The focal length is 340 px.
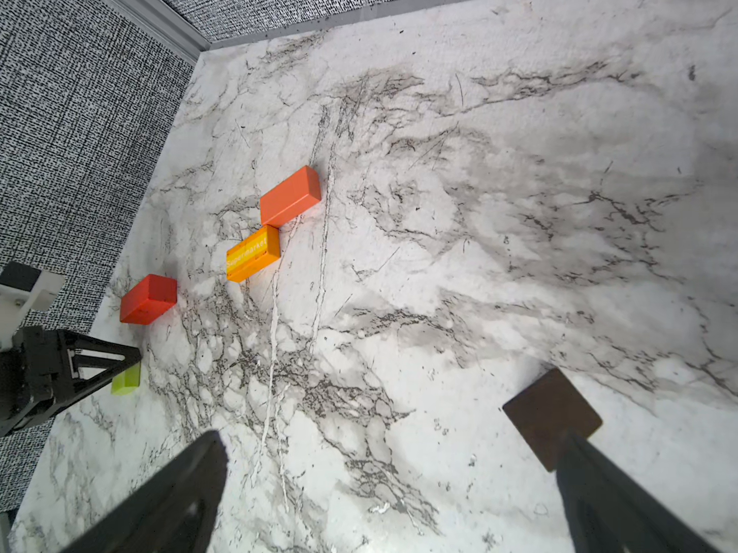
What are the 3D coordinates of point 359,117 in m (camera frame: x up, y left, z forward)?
(0.129, 0.007, 0.289)

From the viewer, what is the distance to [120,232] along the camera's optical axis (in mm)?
579

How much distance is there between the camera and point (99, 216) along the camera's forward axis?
1.823 ft

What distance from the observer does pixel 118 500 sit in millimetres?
380

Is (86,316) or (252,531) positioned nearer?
(252,531)

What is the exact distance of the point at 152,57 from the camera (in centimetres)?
54.7

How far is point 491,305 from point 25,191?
0.63 meters

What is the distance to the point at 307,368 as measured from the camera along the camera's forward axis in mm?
267

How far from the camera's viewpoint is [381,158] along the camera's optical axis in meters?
0.27

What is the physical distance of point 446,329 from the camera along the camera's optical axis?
0.21m

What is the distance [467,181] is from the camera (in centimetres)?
21.7

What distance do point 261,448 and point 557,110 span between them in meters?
0.30

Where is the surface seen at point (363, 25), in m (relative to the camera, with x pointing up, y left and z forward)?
(0.223, 0.004, 0.312)

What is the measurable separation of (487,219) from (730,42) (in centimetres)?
13.8

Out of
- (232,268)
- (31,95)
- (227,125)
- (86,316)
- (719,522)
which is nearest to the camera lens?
(719,522)

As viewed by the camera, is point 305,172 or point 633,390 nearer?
point 633,390

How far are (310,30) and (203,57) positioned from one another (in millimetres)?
223
